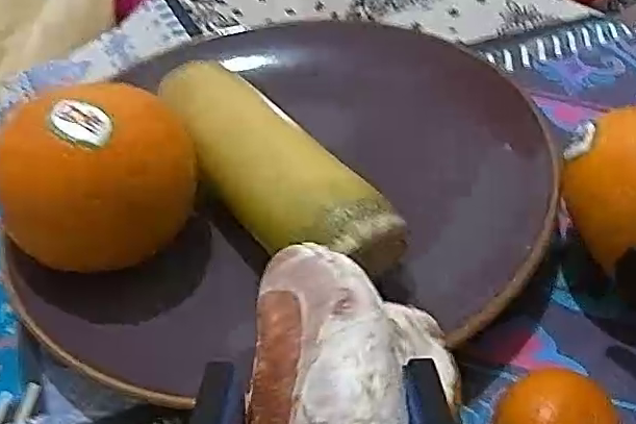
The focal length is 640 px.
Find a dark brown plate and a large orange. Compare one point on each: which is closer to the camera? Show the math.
Dark brown plate: at (411, 108), depth ≈ 25.1 cm
Large orange: at (93, 170), depth ≈ 16.6 cm
Depths: 16.6 < 25.1
Closer to the camera: large orange
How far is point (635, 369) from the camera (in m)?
0.17
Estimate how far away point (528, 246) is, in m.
0.18
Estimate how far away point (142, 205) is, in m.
0.17
